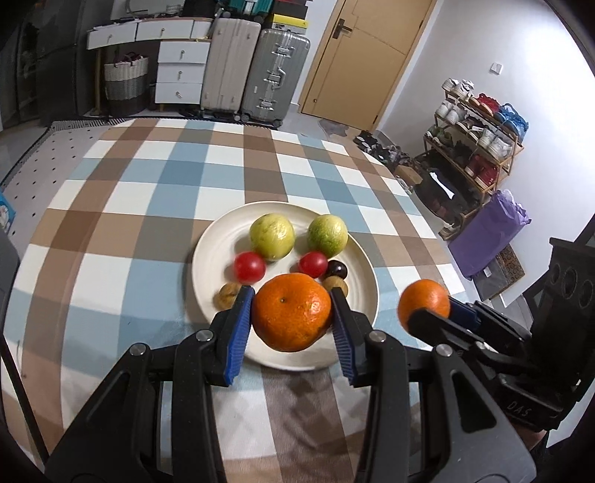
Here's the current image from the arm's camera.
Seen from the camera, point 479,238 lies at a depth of 103.3 centimetres.
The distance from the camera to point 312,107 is 202.2 centimetres.
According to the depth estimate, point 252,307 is 10.8 centimetres from the camera.
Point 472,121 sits 102.3 centimetres from the camera.
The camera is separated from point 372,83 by 186.0 centimetres.
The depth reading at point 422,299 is 12.1 centimetres.
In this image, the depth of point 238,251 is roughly 24.6 centimetres.
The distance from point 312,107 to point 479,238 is 186.3 centimetres.
